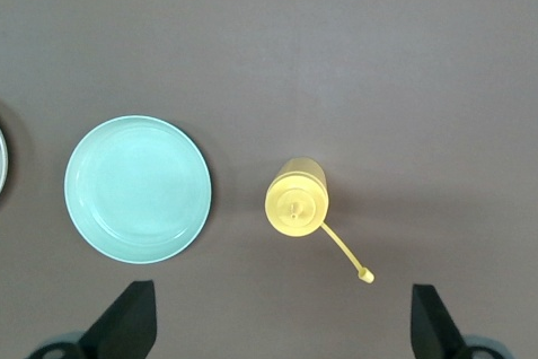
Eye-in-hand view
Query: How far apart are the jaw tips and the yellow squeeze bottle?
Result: approximately 26 centimeters
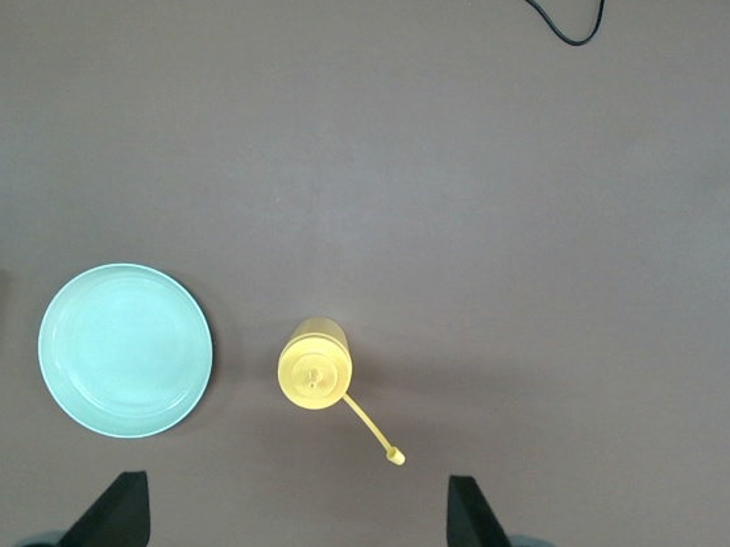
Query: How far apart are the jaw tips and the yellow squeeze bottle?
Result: approximately 26 centimeters
